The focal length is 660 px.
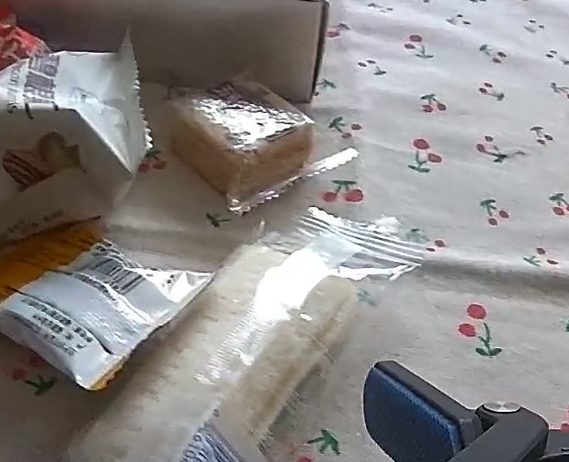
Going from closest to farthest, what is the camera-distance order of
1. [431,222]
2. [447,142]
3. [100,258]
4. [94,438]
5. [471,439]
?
[471,439], [94,438], [100,258], [431,222], [447,142]

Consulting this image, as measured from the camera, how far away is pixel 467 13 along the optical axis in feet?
1.063

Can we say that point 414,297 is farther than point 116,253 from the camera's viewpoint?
Yes

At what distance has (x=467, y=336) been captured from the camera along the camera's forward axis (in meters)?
0.189

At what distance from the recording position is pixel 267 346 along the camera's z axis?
15.6 cm

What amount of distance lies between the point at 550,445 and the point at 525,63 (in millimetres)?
249

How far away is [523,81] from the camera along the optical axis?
286mm

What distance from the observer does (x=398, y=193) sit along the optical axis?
22.8 centimetres

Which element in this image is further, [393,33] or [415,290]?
[393,33]

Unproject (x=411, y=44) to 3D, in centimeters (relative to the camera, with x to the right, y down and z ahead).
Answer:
(6.2, -8.6, 29.7)

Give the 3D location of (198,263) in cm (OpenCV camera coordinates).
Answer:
(-2.6, 1.0, 19.8)

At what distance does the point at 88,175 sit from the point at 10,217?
27mm

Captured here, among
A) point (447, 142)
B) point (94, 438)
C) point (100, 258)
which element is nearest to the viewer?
point (94, 438)

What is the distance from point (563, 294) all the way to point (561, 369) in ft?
0.095

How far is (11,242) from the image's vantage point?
0.187 metres

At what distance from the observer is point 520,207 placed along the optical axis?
9.01 inches

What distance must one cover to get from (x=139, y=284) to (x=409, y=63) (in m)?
0.181

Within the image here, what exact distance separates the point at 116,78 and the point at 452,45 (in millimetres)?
175

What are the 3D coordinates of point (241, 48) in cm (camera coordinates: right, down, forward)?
(-1.5, -6.8, 24.1)

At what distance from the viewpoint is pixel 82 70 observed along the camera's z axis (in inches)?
7.55

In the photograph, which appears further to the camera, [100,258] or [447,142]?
[447,142]

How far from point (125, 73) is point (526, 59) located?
0.659 feet

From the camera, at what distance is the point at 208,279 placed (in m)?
0.159
